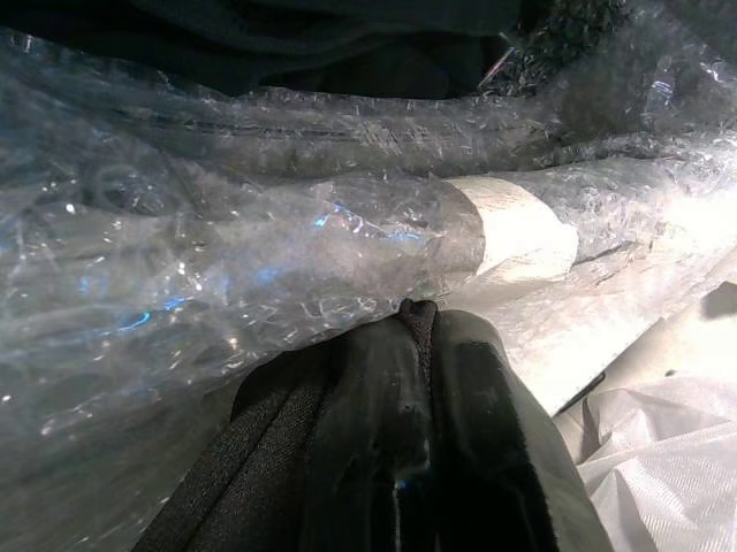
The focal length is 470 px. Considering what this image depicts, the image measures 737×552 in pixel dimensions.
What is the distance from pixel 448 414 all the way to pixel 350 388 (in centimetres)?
1.4

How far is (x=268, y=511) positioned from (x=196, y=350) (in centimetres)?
2.7

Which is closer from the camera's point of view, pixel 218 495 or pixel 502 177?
pixel 218 495

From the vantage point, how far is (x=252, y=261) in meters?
0.07

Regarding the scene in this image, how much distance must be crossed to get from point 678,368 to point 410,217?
395 millimetres

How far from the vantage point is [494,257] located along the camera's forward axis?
0.09 metres

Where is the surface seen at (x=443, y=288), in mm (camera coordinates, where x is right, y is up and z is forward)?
(13, -2, 88)

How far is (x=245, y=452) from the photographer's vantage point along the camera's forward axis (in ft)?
0.22

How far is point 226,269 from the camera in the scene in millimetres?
68

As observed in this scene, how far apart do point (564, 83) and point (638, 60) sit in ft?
0.10

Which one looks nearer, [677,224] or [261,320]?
[261,320]

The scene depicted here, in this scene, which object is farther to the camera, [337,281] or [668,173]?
[668,173]

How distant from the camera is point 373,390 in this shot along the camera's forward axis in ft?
0.21

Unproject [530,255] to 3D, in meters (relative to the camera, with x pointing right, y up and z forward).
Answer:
(0.032, 0.005, 0.098)

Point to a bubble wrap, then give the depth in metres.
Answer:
(232, 265), 0.068 metres

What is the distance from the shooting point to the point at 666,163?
13.8 centimetres

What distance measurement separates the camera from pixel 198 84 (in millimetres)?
123

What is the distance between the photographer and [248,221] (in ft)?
0.23
